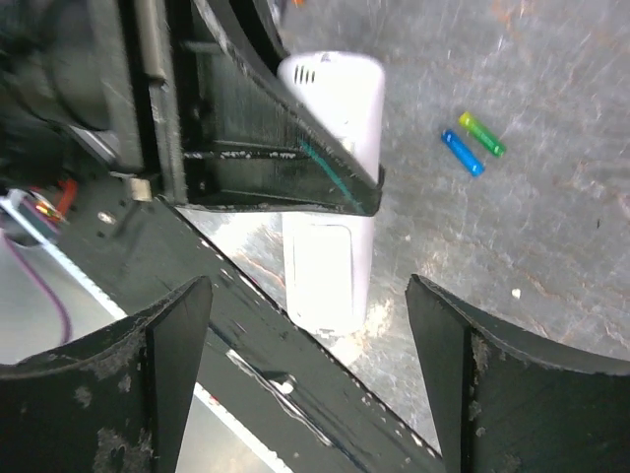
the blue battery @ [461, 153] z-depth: 0.299 meters.
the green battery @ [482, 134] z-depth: 0.294 meters.
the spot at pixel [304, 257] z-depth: 0.187 meters.
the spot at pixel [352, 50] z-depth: 0.313 meters.
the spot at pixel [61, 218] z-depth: 0.382 meters.
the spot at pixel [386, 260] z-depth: 0.330 meters.
